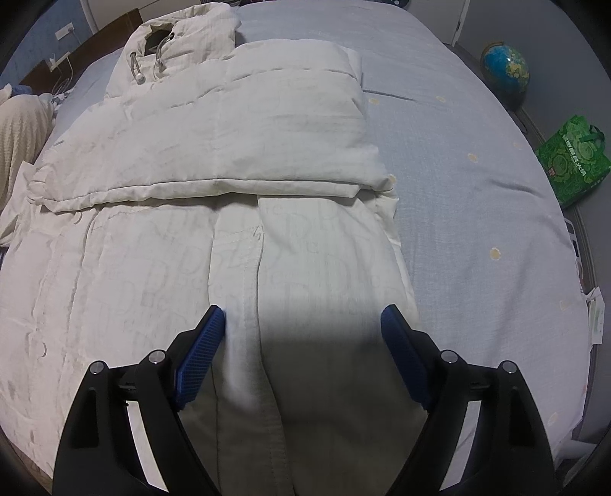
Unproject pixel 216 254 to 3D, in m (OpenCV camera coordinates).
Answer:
(-0.055, 0.004, 0.140)

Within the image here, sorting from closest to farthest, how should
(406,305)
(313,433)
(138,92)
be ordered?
1. (313,433)
2. (406,305)
3. (138,92)

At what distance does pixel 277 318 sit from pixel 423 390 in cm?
7.6

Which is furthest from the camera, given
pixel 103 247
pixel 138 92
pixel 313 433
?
pixel 138 92

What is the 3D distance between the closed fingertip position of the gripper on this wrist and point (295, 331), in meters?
0.02

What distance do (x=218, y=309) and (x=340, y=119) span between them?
0.464 ft

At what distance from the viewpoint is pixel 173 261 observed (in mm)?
137

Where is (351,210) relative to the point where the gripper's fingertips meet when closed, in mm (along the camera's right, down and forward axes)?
(29, -60, 16)

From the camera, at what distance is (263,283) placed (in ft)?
0.41

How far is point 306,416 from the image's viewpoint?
9.6cm

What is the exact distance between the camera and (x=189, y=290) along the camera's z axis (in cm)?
13.0

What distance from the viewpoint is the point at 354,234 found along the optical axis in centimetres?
13.6

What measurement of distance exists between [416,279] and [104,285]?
0.23 metres

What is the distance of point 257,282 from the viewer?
0.411ft

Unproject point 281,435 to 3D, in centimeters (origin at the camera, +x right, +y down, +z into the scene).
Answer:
(-1.2, 9.7, 9.2)

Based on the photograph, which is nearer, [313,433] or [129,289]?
[313,433]

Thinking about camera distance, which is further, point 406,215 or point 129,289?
point 406,215

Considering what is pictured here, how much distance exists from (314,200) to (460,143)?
19.9 centimetres

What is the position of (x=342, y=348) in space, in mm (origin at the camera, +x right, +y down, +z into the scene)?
(19, 49, 106)

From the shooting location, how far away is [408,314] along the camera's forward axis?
0.12 m

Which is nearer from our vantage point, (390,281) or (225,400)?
(225,400)

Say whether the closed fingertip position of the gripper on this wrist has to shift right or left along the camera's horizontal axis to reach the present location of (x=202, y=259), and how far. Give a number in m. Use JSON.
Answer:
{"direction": "left", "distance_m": 0.066}

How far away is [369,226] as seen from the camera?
5.55 inches

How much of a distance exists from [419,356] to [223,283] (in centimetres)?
10.6

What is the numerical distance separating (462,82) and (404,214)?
0.35m

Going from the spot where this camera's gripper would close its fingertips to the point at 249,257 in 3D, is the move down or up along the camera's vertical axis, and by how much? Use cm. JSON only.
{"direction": "up", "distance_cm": 3.1}

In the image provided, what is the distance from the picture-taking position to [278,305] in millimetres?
117
